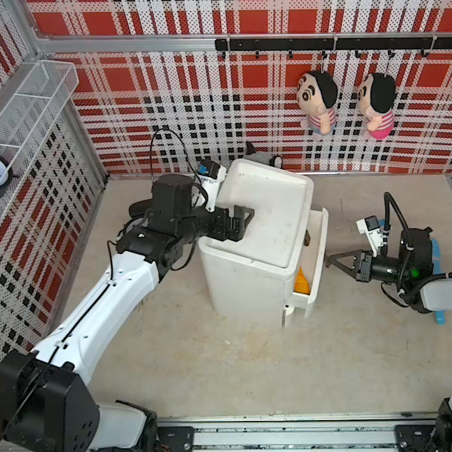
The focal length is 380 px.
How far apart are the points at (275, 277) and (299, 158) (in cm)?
63.1
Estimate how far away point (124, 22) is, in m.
0.894
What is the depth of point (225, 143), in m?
1.205
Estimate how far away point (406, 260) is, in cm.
77.0
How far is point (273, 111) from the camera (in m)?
1.108
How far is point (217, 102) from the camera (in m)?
1.078
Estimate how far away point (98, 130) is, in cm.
113.4
